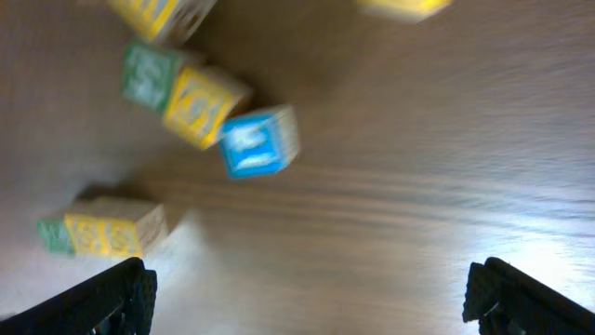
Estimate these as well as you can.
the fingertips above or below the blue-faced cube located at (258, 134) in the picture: Below.
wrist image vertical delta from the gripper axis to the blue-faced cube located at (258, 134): Up by 2.2 cm.
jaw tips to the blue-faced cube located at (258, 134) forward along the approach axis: 7.6 cm.
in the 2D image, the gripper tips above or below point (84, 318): Above.
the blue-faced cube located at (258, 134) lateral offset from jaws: Left by 1.9 cm.
